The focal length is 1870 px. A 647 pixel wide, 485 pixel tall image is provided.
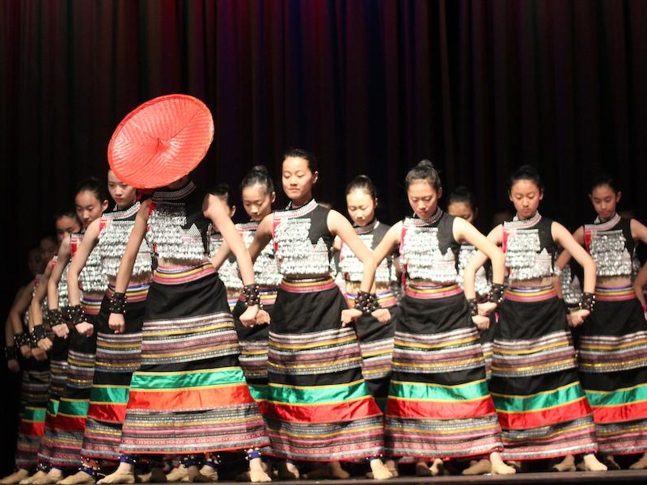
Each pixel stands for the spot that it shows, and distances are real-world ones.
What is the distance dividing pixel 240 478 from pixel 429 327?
1.40m

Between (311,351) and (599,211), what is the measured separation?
9.84ft

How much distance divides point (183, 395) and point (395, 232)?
1805mm

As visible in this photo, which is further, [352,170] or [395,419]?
[352,170]

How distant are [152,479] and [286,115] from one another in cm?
506

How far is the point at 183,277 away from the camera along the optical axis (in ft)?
31.7

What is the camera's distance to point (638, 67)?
49.2 feet

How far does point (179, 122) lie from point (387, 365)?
9.28 feet

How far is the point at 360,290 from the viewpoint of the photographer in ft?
33.3

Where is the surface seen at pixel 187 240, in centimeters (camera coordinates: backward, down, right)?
(-966, -1, -70)

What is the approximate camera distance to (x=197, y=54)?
49.5 ft

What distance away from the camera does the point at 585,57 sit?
15035 millimetres

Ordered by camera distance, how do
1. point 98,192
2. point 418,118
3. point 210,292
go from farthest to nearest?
point 418,118 > point 98,192 > point 210,292

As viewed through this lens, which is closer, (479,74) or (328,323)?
(328,323)

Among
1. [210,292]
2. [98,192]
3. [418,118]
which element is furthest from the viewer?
[418,118]

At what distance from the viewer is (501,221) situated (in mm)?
13791

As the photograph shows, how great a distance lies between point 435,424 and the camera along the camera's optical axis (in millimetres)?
10298

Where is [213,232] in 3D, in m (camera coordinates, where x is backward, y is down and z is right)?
(-13.23, -0.07, -0.78)

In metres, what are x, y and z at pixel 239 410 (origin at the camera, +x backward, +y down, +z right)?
(-9.41, 0.84, -0.42)

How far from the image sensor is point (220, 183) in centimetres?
1467

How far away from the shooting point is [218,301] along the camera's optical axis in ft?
31.9

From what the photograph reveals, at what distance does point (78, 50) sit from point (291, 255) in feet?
18.5
